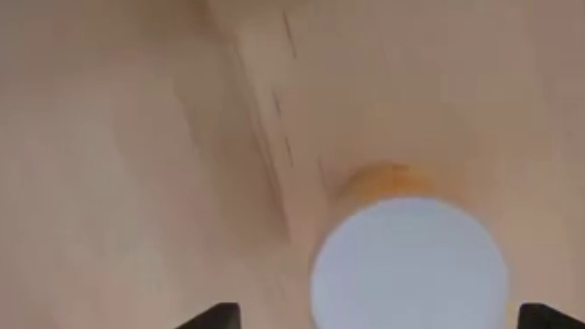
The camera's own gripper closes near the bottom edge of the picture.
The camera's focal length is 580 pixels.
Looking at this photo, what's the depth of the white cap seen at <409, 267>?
0.131 meters
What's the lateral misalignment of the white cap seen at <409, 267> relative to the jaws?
Right by 0.007 meters
